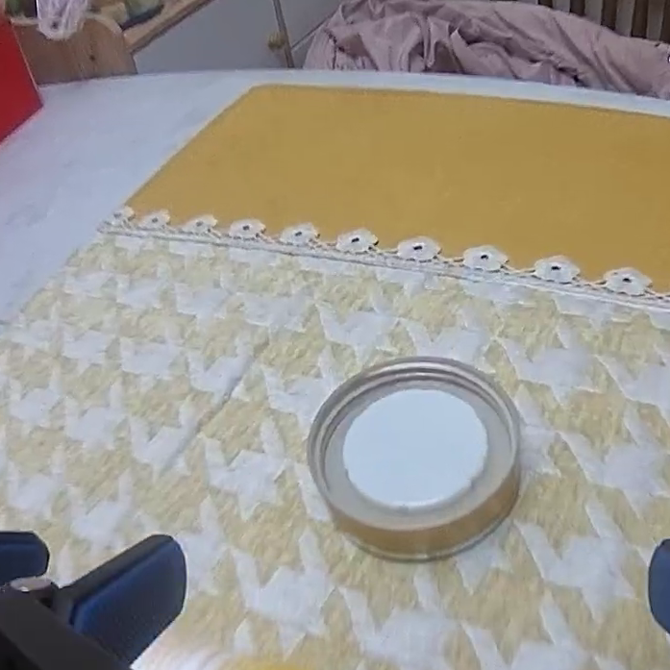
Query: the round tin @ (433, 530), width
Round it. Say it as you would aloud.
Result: eight centimetres
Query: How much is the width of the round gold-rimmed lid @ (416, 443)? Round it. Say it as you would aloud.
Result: eight centimetres
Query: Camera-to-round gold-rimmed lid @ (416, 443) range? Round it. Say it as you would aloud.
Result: twenty-six centimetres
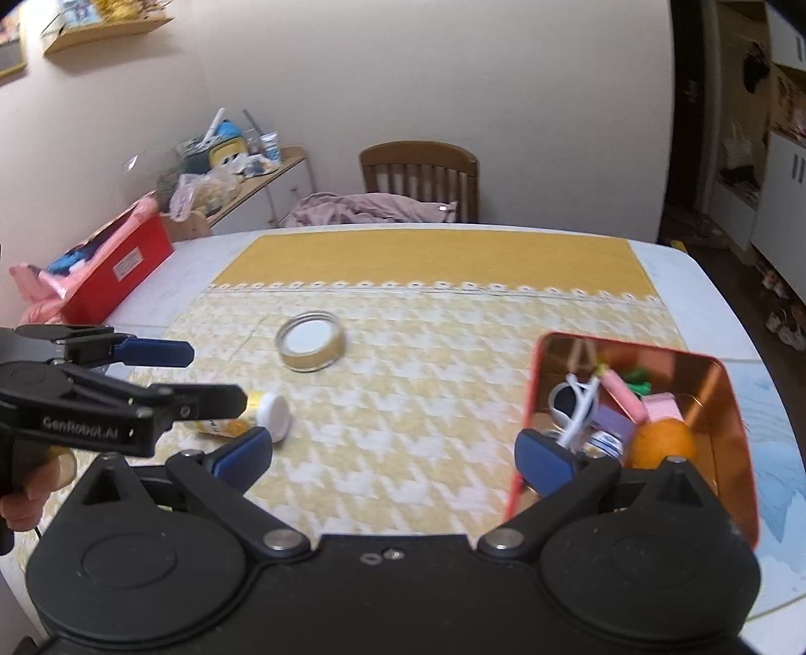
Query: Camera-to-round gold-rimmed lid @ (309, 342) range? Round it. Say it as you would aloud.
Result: forty centimetres
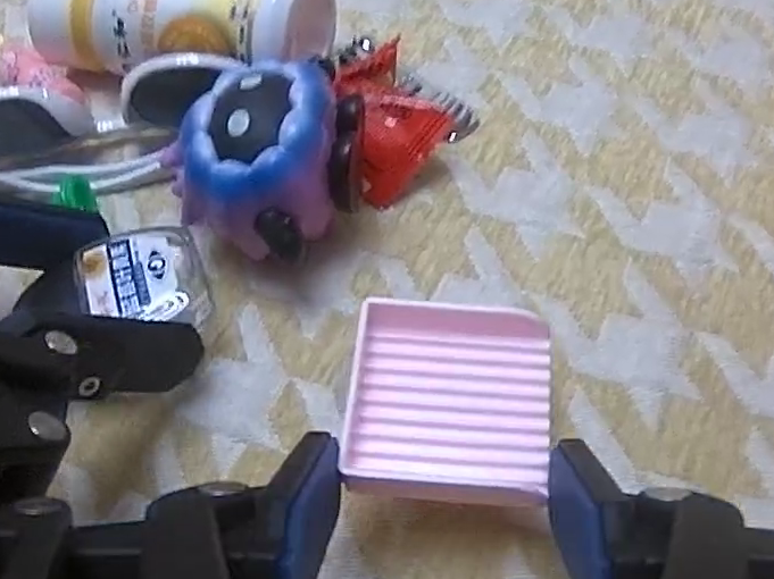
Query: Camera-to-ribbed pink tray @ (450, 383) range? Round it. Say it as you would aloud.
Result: sixteen centimetres
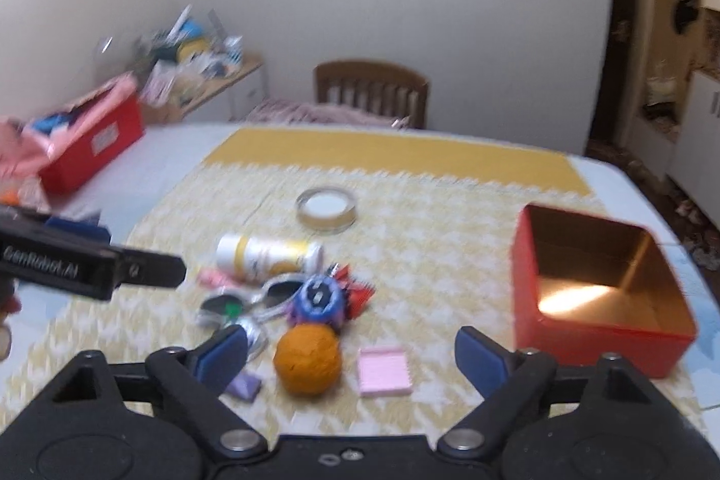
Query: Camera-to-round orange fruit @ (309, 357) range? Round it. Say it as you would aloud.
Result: twenty-six centimetres
